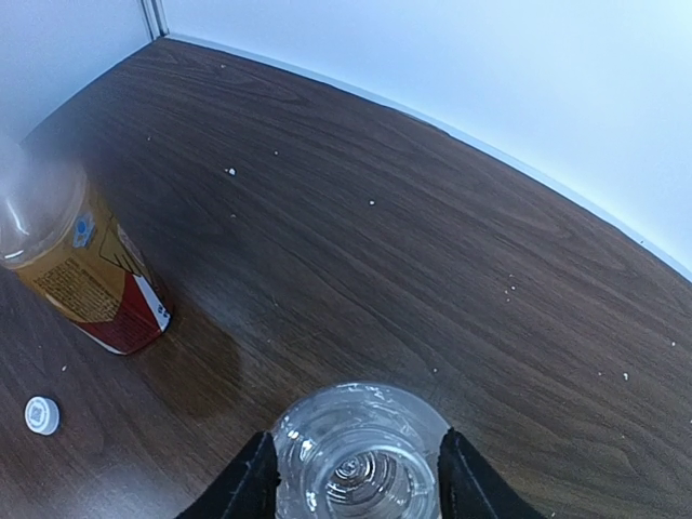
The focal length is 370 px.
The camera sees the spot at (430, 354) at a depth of 25.7 cm.
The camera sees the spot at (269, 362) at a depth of 24.8 cm.
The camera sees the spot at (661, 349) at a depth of 26.0 cm.
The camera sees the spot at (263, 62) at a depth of 44.4 cm.
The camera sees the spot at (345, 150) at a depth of 35.6 cm.
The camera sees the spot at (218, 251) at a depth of 29.1 cm.
